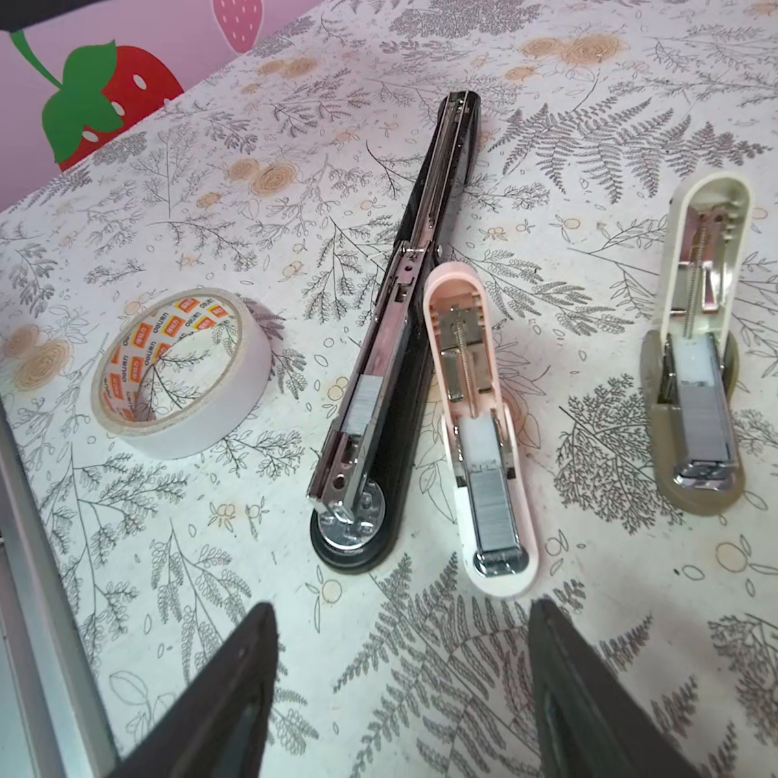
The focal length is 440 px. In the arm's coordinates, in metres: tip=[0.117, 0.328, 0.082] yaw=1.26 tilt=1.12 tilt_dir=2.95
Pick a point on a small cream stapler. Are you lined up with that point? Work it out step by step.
Small cream stapler: at (689, 358)
Going straight down, the gripper lands at: (447, 662)
Error right in the picture ≈ 0.103 m
Error up in the picture ≈ 0.088 m
Picture right, in the arm's axes = (cos(yaw), sin(yaw)) = (cos(1.26), sin(1.26)) = (0.306, 0.952)
Picture up, in the arm's axes = (-sin(yaw), cos(yaw)) = (-0.952, 0.306)
Move = error right * picture right + error up * picture up = 0.103 * (0.306, 0.952) + 0.088 * (-0.952, 0.306) = (-0.052, 0.125) m
Goal = tip + move = (0.117, 0.328) + (-0.052, 0.125) = (0.065, 0.453) m
Length of the move = sqrt((-0.052)^2 + 0.125^2) = 0.135 m
Lined up (within 0.02 m)? 0.135 >= 0.02, so no
